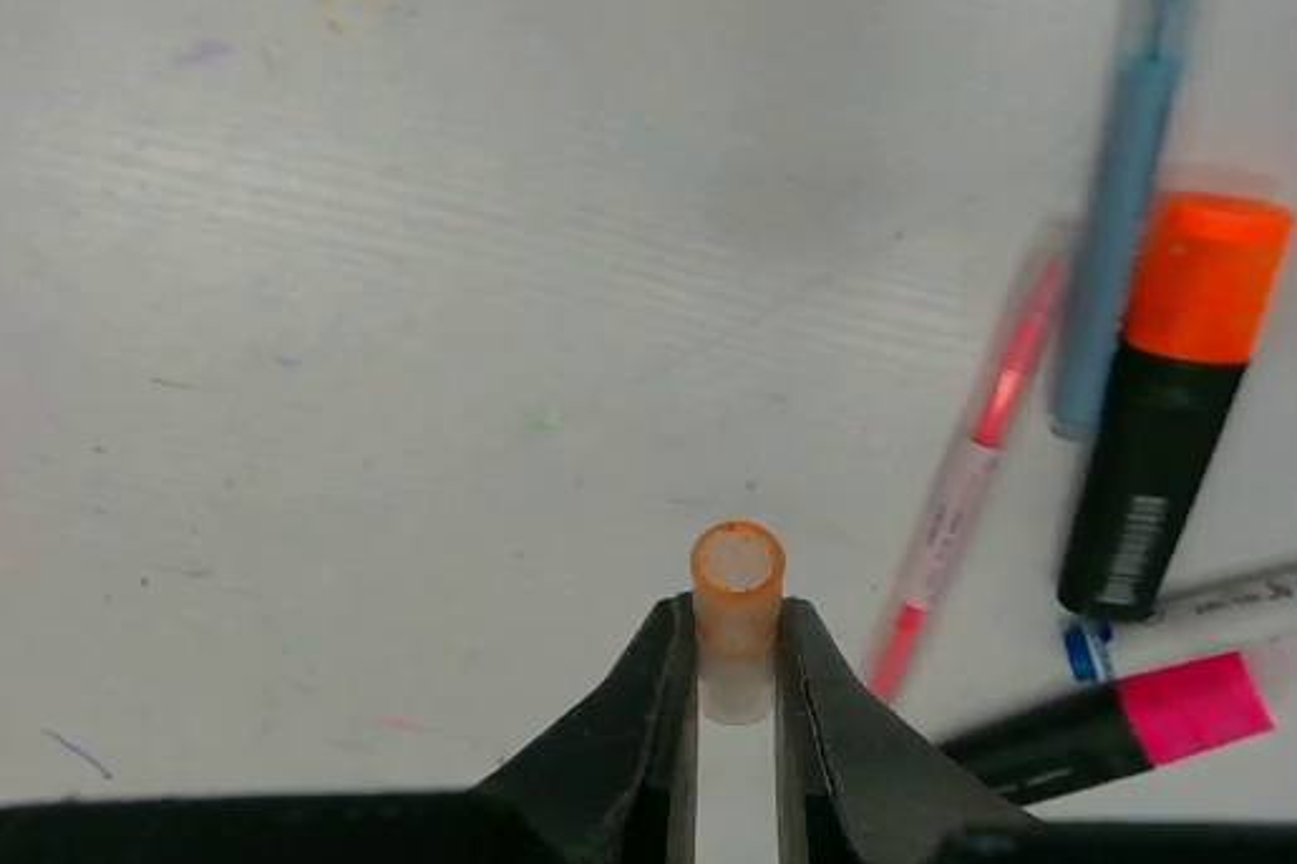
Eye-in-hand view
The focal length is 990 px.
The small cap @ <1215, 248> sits 20 centimeters from the camera.
